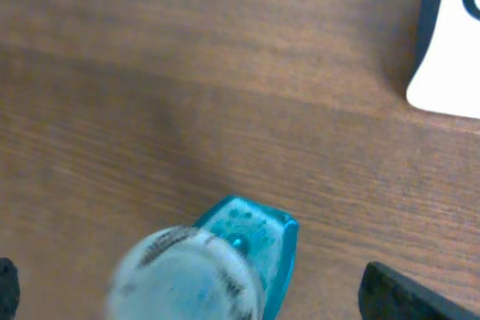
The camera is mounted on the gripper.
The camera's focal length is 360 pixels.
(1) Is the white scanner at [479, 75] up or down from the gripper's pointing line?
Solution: Up.
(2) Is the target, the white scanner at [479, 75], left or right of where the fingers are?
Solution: Right.
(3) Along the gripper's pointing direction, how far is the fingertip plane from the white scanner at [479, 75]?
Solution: 0.132 metres.
